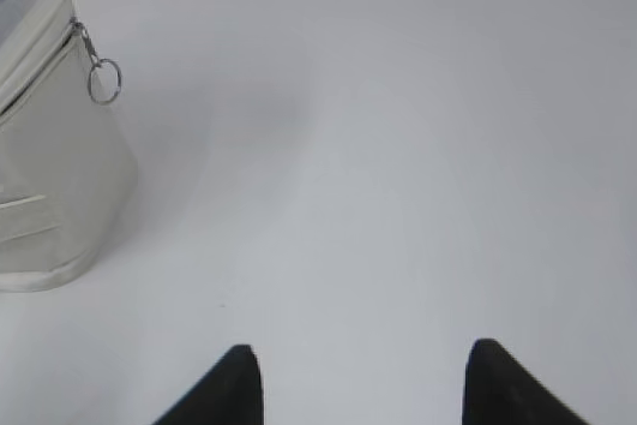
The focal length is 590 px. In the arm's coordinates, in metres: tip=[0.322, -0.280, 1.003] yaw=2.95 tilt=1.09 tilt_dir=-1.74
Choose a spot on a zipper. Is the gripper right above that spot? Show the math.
Zipper: pixel (66, 40)
Spot straight below the gripper: below the picture
Gap right in the picture ≈ -0.169 m
Gap up in the picture ≈ 0.264 m
Picture right, in the arm's axes = (cos(yaw), sin(yaw)) = (cos(2.95), sin(2.95)) = (-0.982, 0.190)
Picture up, in the arm's axes = (-sin(yaw), cos(yaw)) = (-0.190, -0.982)
Move = gap right × picture right + gap up × picture up = -0.169 × (-0.982, 0.190) + 0.264 × (-0.190, -0.982) = (0.116, -0.291) m
New position = tip + move = (0.322, -0.280) + (0.116, -0.291) = (0.438, -0.571) m
Length of the move = √(0.116² + (-0.291)²) = 0.313 m
Lined up (within 0.02 m)? 0.313 ≥ 0.02, so no
